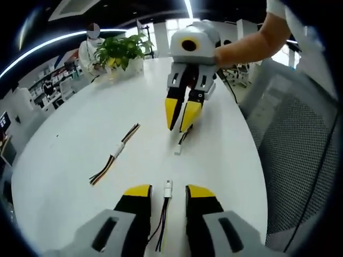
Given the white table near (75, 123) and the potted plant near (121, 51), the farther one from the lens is the potted plant.
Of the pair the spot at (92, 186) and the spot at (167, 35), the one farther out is the spot at (167, 35).
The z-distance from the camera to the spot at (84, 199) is 12 centimetres.
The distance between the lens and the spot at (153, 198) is 13 centimetres.
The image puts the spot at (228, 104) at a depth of 28 centimetres.
